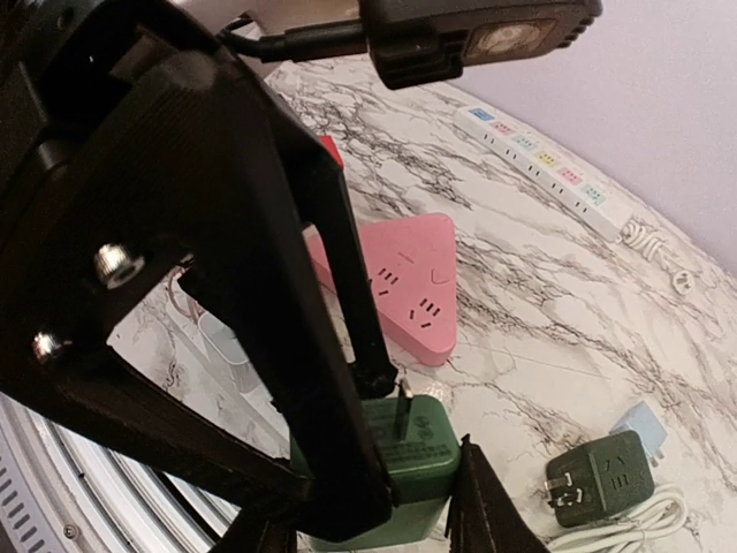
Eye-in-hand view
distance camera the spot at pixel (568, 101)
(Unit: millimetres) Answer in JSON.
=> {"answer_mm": 578}
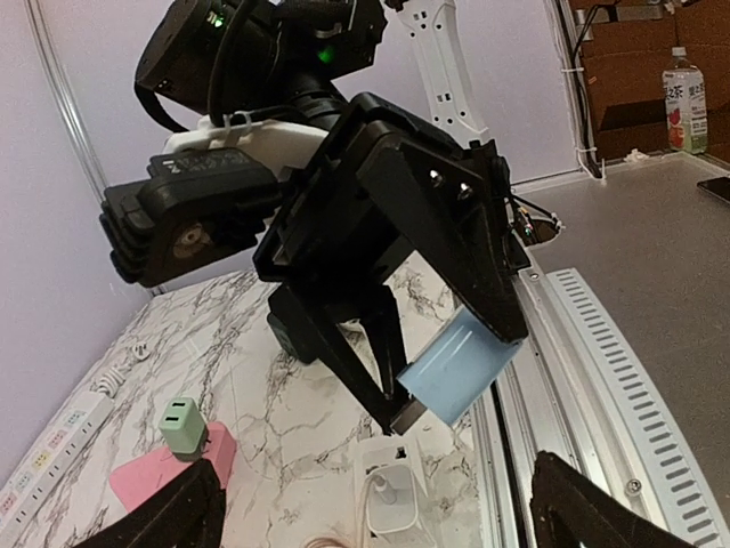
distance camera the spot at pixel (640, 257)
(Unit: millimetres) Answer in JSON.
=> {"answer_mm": 384}
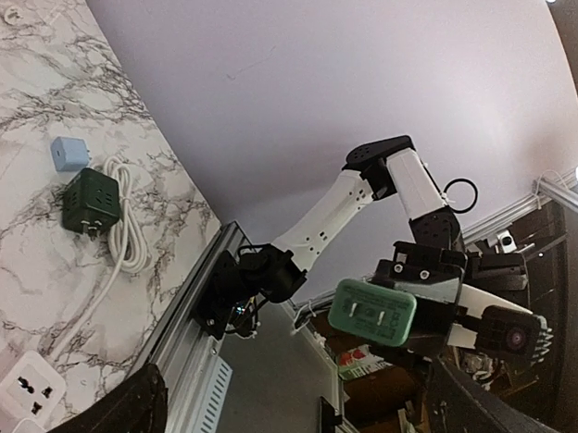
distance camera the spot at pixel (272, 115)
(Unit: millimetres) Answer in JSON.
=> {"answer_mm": 624}
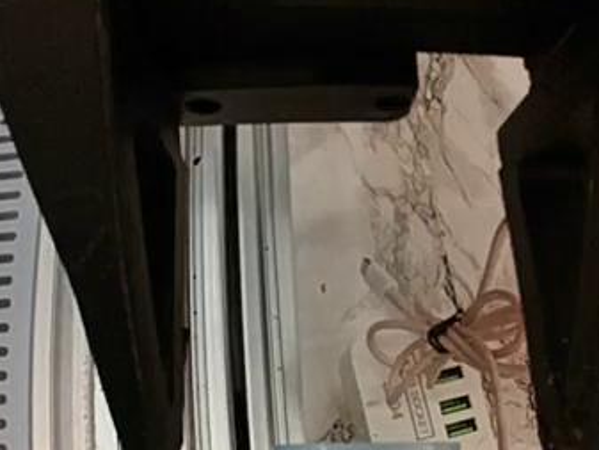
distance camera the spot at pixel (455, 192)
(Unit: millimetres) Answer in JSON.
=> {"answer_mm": 300}
